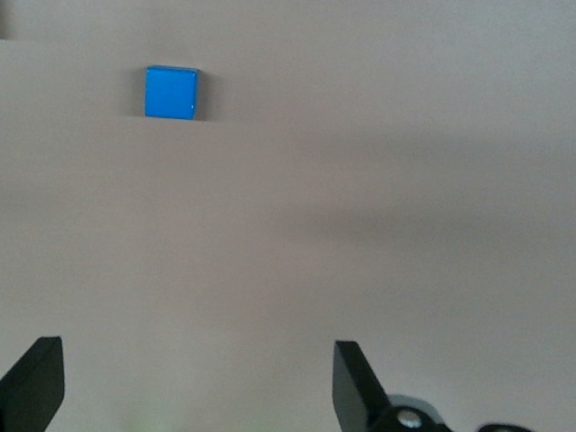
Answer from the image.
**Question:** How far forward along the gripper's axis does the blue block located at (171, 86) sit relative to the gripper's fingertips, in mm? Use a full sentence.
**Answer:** For the fingertips to be even with the blue block located at (171, 86), the arm must advance 324 millimeters.

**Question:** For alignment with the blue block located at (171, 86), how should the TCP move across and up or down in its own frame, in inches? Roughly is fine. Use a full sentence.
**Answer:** Aligning the claw with the blue block located at (171, 86) in the gripper frame takes 2 inches left and 5 inches up.

